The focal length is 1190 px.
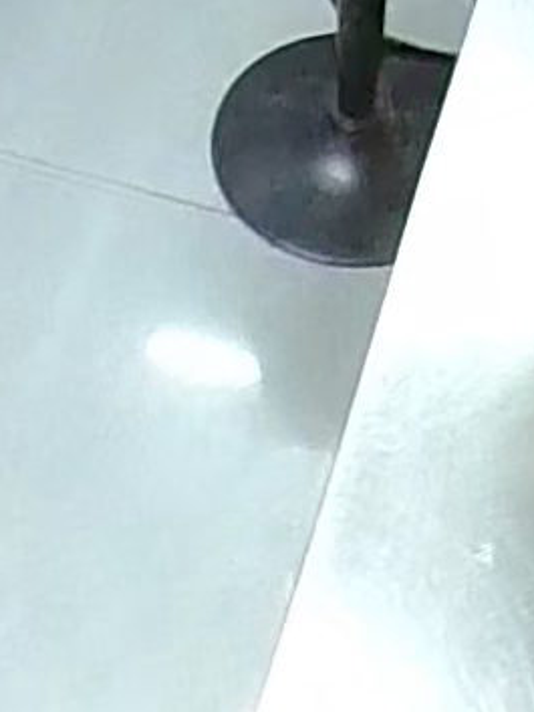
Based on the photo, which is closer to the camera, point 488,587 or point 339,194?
point 488,587

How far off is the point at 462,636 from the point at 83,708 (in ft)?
2.818

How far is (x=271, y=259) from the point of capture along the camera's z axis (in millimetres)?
1502

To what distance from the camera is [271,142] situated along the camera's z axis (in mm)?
1580

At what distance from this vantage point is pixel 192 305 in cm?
152.5

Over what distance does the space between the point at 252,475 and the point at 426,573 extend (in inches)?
36.05

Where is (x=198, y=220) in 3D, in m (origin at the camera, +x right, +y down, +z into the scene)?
(-0.086, -0.170, 1.534)

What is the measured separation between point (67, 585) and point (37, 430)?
0.200 m

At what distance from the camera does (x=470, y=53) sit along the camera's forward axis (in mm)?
668

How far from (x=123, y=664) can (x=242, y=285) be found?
48.7 centimetres

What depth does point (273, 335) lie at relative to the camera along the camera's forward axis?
4.884ft

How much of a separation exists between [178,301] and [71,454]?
24.1 cm

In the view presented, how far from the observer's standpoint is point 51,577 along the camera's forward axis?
134.4cm

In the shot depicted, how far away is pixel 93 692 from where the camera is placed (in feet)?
4.167

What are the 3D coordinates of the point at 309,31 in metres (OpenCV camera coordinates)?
(0.059, -0.442, 1.646)

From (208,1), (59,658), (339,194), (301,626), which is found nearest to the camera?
(301,626)

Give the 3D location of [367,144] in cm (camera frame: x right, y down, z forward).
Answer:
(12.7, -26.4, 149.9)

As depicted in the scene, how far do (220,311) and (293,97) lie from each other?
1.051ft

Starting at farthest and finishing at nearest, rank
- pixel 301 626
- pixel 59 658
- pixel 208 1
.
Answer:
pixel 208 1 > pixel 59 658 > pixel 301 626

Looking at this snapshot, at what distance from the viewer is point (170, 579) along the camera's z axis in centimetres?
133.6

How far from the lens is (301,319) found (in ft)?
4.849

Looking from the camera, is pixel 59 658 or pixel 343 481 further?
pixel 59 658

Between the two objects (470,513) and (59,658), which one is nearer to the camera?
(470,513)
